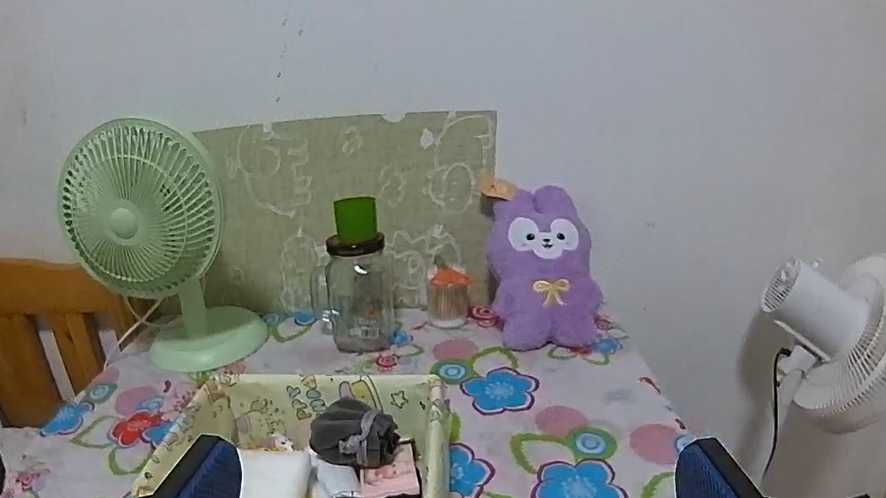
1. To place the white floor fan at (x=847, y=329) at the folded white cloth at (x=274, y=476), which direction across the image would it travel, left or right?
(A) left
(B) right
A
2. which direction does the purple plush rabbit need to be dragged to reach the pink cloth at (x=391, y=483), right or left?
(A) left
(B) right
A
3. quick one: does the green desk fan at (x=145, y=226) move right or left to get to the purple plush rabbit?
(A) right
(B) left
A
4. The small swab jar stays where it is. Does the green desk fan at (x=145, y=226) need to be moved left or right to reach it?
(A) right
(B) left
A
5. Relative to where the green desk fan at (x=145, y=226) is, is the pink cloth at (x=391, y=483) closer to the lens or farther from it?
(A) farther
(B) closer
B
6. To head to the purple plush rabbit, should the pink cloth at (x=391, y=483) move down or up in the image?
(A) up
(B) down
A
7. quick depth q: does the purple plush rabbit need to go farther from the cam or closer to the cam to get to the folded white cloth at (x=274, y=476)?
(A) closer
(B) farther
A
